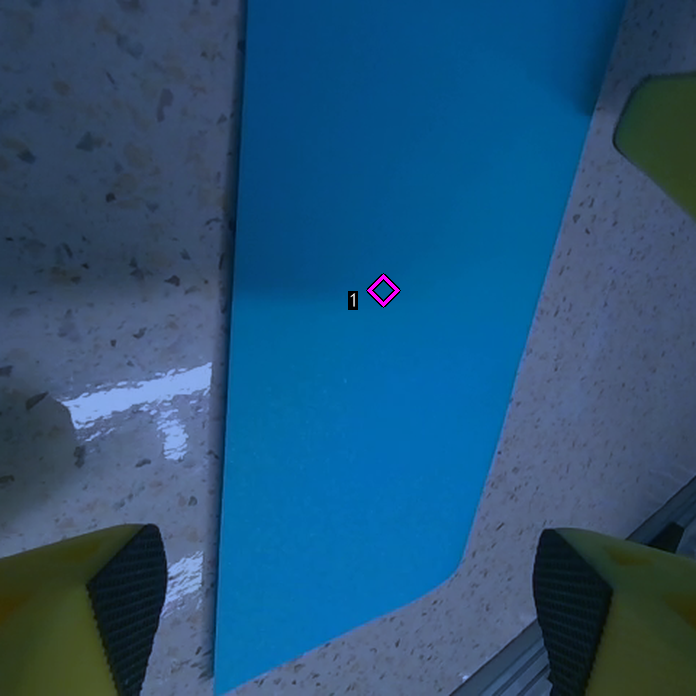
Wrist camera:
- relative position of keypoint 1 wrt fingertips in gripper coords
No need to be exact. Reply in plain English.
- I'd say 0.01 m right, 0.02 m up and 0.06 m forward.
